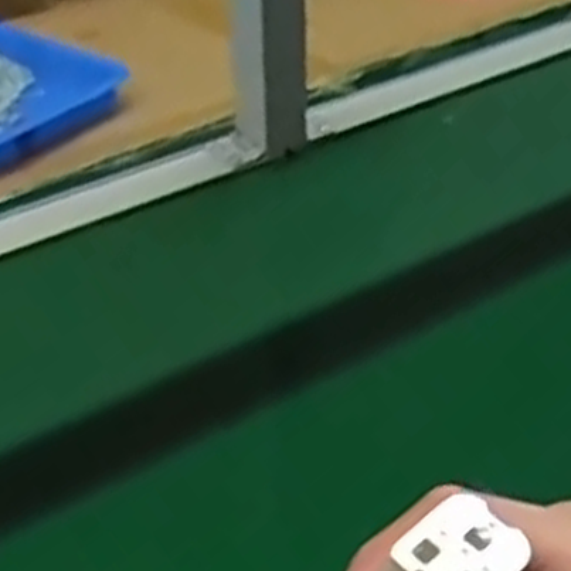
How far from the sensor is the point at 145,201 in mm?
836

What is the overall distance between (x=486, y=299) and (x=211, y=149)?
0.24 metres

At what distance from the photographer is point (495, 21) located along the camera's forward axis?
1160 mm

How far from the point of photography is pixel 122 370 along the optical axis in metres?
0.79

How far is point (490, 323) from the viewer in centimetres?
89.7

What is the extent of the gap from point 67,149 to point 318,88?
0.20m

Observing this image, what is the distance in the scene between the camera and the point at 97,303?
2.606 ft

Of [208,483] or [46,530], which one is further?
[208,483]

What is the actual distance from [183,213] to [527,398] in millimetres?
309

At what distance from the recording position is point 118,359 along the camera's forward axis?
79.2cm

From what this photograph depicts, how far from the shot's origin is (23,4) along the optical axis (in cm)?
219.0

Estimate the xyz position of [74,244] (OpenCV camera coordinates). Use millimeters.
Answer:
(-142, -26, 796)

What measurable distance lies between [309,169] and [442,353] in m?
0.18

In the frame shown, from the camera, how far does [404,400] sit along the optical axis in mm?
902

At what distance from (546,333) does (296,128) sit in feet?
0.82

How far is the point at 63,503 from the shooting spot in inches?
28.89

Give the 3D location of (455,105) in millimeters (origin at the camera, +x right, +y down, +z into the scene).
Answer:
(139, -144, 940)

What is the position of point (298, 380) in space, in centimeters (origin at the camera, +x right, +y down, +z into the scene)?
(1.0, 7.3, 87.5)

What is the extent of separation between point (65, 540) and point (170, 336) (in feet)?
0.57
